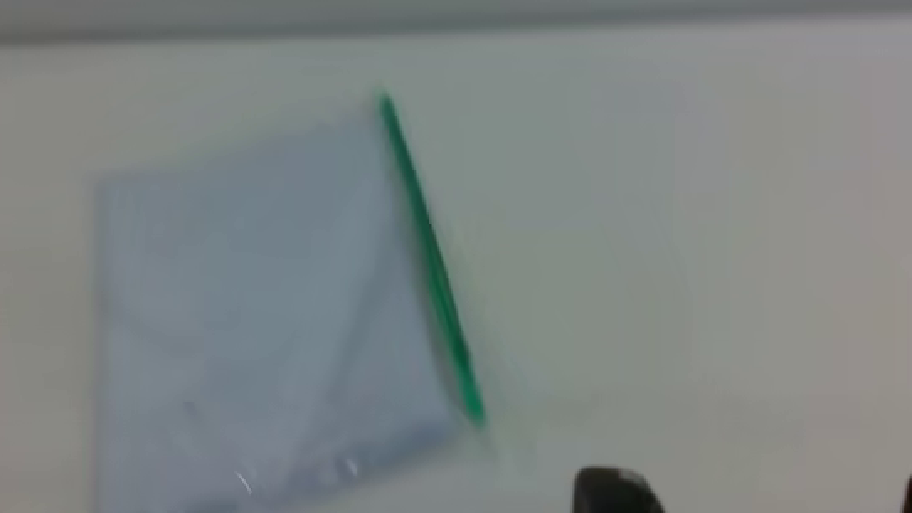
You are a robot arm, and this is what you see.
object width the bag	0.19 m.
